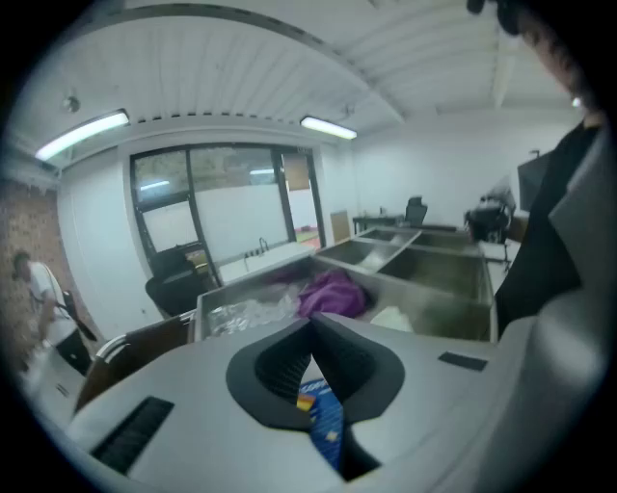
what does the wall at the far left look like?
it has a reddish-brown, brick-like texture.
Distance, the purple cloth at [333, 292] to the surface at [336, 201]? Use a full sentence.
The Euclidean distance from the purple cloth at [333, 292] to the surface at [336, 201] measures 305 cm.
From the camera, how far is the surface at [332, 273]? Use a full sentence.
In camera coordinates, the surface at [332, 273] has a depth of 36 cm.
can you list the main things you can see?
there's a gripper, a divided metal bin, a purple cloth, clear plastic, office chairs, ceiling lights, windows and a couple of people.
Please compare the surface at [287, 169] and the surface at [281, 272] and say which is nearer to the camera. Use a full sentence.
Of the two, the surface at [287, 169] and the surface at [281, 272], the one nearest the camera is the surface at [281, 272].
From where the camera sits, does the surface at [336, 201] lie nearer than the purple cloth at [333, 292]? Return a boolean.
false
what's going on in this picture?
a fisheye view from a gripper in a white-walled room, with a divided bin in front and people standing on either side.
